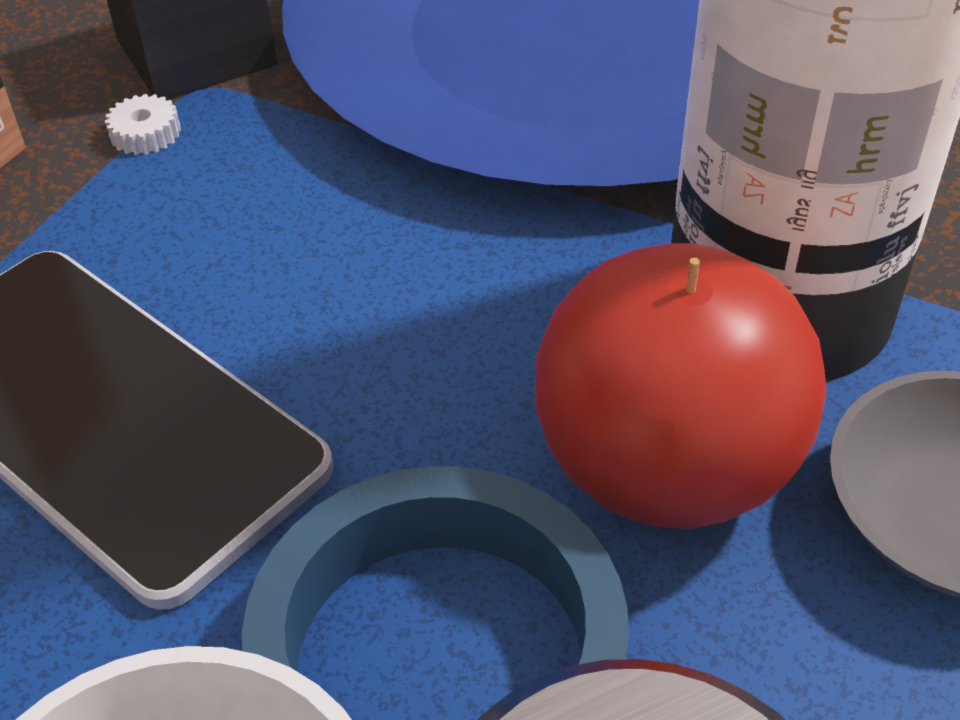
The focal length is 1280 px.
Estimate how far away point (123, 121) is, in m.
0.49
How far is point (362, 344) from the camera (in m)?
0.42
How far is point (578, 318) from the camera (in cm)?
33.8
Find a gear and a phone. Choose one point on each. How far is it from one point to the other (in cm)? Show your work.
Gear: pixel (143, 124), depth ~ 49.0 cm
Phone: pixel (139, 435), depth ~ 38.6 cm
Offset in the image plane ~ 11.6 cm
Depth offset = 49.0 - 38.6 = 10.4 cm
Distance = sqrt(offset in the image plane**2 + depth offset**2) = sqrt(11.6**2 + 10.4**2) = 15.6 cm
